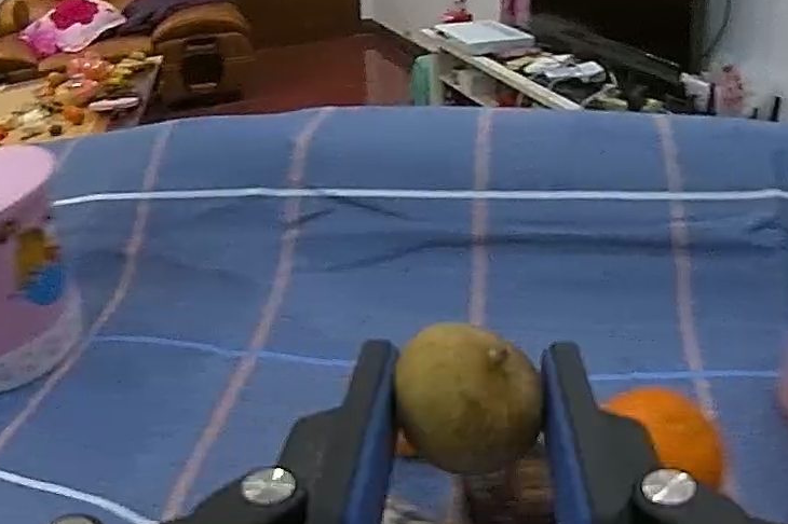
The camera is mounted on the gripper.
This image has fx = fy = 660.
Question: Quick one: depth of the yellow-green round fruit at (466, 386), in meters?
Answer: Somewhere near 0.102 meters.

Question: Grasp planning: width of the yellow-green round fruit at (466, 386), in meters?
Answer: Maybe 0.024 meters.

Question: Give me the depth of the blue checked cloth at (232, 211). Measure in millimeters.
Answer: Roughly 317 millimeters from the viewpoint.

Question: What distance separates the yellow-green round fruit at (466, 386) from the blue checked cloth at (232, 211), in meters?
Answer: About 0.246 meters apart.

